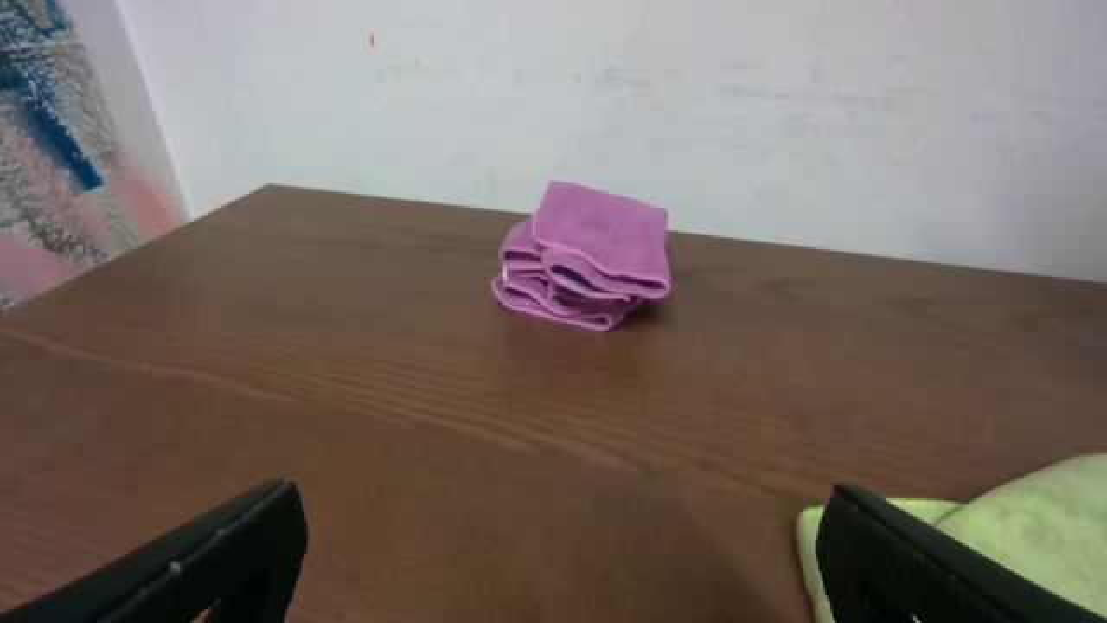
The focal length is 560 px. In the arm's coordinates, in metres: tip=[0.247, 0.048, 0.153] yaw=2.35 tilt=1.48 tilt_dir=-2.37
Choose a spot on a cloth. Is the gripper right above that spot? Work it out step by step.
Cloth: at (1031, 525)
Spot straight below the gripper: below the picture
Offset right in the picture ≈ 0.231 m
Offset up in the picture ≈ 0.109 m
Picture right, in the arm's axes = (cos(yaw), sin(yaw)) = (cos(2.35), sin(2.35)) = (-0.703, 0.711)
Picture up, in the arm's axes = (-sin(yaw), cos(yaw)) = (-0.711, -0.703)
Move = offset right × picture right + offset up × picture up = 0.231 × (-0.703, 0.711) + 0.109 × (-0.711, -0.703) = (-0.240, 0.088) m
New position = tip + move = (0.247, 0.048) + (-0.240, 0.088) = (0.007, 0.136) m
Distance to move = √((-0.240)² + 0.088²) = 0.256 m
Lined up (within 0.02 m)? 0.256 ≥ 0.02, so no
